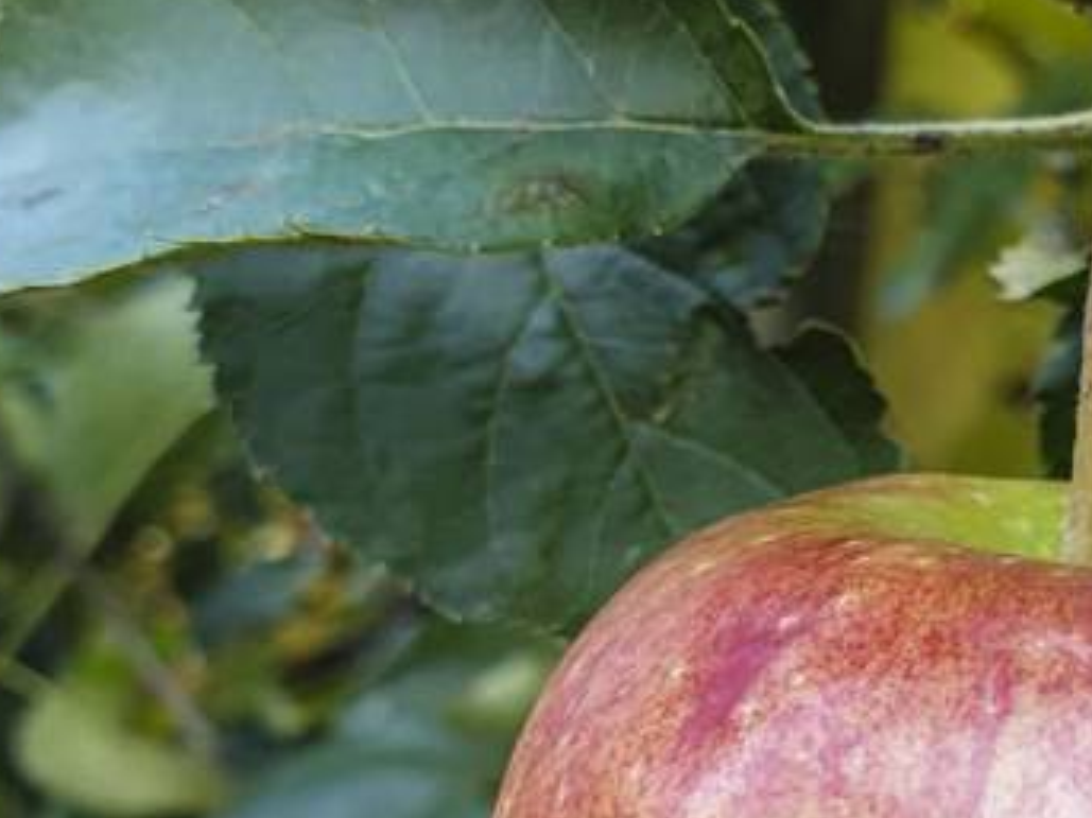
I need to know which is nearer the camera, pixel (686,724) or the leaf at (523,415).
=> Pixel (686,724).
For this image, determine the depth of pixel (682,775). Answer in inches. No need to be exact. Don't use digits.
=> Nine inches.
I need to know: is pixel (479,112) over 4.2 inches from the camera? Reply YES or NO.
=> YES.
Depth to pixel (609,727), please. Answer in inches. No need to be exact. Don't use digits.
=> Nine inches.
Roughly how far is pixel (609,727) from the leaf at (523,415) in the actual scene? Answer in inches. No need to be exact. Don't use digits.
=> Two inches.
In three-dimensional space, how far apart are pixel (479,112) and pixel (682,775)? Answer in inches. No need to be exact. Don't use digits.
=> Two inches.
